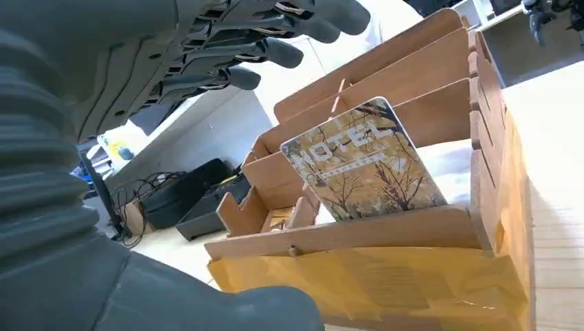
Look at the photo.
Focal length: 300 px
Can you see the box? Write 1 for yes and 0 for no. 1
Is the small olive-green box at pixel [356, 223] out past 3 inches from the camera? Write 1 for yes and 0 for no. not in this picture
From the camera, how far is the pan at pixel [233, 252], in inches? no pan in view
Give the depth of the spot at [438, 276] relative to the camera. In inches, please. 4.9 inches
